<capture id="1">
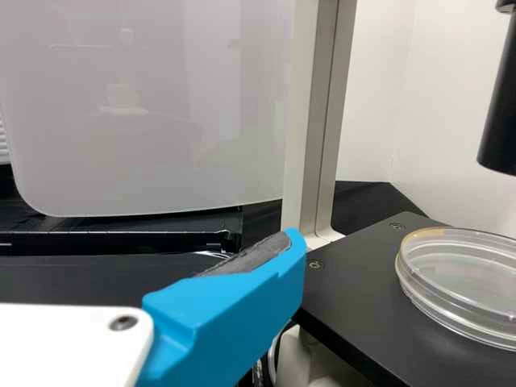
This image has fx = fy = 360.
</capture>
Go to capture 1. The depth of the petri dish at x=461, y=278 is 22 cm.
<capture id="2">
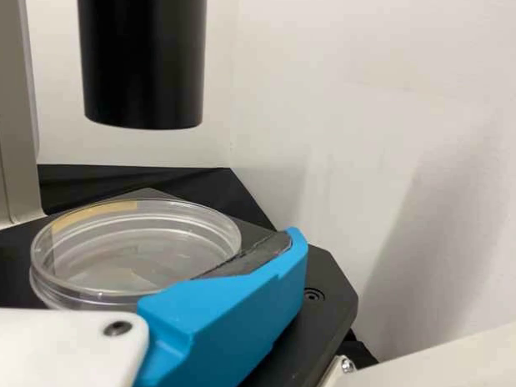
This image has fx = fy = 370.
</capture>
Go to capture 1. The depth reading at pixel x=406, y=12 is 86 cm.
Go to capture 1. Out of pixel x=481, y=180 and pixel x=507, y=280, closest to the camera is pixel x=507, y=280.
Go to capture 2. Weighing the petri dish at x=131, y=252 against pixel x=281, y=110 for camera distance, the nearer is the petri dish at x=131, y=252.
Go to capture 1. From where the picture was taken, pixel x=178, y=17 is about 30 cm away.
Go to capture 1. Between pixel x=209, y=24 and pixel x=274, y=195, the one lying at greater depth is pixel x=274, y=195.
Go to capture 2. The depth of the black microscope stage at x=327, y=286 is 17 cm.
